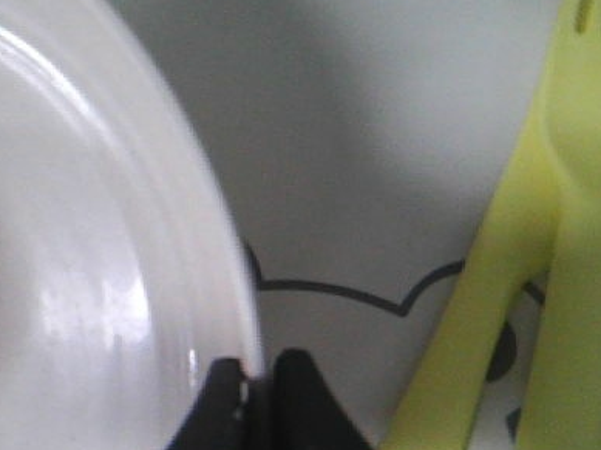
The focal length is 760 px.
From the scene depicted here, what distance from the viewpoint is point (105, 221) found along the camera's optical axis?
0.452 feet

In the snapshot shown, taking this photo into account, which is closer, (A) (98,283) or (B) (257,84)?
(A) (98,283)

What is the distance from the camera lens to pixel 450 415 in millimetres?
167

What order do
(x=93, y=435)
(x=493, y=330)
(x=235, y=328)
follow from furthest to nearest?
(x=493, y=330) > (x=93, y=435) > (x=235, y=328)

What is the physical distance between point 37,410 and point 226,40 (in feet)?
0.331

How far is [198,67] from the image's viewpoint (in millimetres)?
195

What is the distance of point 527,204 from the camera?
165 mm

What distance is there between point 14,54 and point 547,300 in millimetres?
114

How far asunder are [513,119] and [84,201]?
0.314ft

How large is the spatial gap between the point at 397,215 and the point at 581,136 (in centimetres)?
4.3

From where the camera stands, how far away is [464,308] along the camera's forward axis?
0.168m

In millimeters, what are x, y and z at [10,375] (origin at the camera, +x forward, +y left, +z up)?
(147, 57, -29)

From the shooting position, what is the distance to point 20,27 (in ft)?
0.431

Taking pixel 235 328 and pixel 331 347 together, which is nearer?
pixel 235 328

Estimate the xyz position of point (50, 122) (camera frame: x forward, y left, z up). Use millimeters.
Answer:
(137, 46, 19)

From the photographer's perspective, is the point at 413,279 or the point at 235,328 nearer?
the point at 235,328

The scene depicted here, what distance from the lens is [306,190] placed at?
18.5 cm

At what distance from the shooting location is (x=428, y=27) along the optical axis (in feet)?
0.589

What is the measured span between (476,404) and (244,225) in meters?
0.068

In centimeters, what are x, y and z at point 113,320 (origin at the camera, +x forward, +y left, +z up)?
(14.1, 3.5, -1.8)

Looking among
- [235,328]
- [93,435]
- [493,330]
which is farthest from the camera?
[493,330]

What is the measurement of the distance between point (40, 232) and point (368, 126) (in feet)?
0.264

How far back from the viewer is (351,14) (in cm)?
18.5
